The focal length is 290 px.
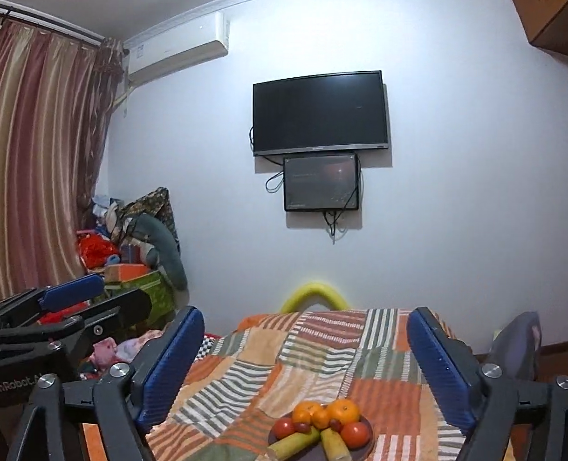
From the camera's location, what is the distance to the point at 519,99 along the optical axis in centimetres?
110.1

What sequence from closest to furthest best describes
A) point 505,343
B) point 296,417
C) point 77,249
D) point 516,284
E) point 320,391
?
point 296,417
point 320,391
point 505,343
point 516,284
point 77,249

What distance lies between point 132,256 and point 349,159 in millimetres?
1374

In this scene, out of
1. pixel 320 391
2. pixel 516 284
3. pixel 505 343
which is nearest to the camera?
pixel 320 391

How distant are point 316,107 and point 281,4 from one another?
0.865 metres

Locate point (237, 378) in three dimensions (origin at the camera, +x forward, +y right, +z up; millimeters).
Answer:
(654, -123, -373)

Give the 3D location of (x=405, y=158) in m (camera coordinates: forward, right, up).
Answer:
(1.364, 0.620, 0.376)

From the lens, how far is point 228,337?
816mm

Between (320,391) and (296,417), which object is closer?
(296,417)

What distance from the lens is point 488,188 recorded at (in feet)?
4.049

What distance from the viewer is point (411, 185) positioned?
1.367 m

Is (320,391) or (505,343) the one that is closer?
(320,391)

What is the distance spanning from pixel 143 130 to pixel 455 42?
2.145 metres

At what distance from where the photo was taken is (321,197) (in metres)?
1.441

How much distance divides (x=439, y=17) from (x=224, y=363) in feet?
6.616

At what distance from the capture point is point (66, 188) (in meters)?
1.497

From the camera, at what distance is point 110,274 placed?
146.8 centimetres

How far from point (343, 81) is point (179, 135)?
1.090 m

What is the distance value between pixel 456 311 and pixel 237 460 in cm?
142.4

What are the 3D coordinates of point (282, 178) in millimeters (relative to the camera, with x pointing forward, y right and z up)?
(1574, -12, 289)

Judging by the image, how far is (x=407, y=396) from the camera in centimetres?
51.4

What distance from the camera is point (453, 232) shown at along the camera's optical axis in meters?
1.320
